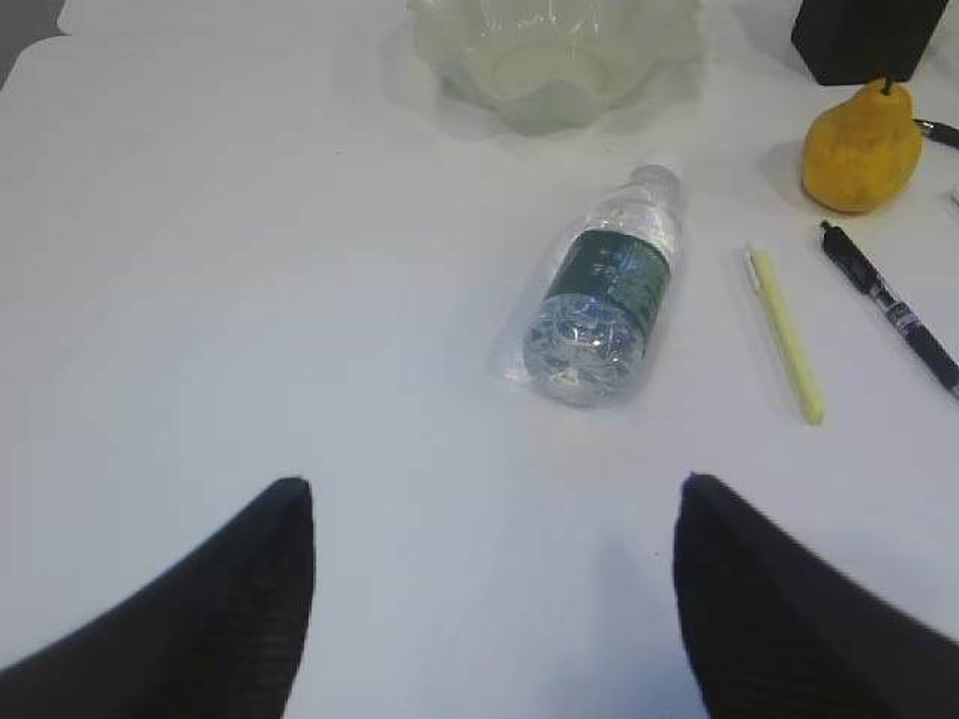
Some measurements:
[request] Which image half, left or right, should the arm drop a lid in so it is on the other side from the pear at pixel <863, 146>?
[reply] Left.
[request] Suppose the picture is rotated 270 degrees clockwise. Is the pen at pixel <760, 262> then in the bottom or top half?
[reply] Top.
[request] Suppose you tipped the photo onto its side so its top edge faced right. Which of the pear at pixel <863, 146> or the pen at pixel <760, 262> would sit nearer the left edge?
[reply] The pen.
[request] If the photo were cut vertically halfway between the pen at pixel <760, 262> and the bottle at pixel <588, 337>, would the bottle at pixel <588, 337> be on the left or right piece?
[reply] Left.
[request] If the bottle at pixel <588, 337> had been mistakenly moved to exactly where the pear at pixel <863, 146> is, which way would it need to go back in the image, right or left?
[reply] Left.
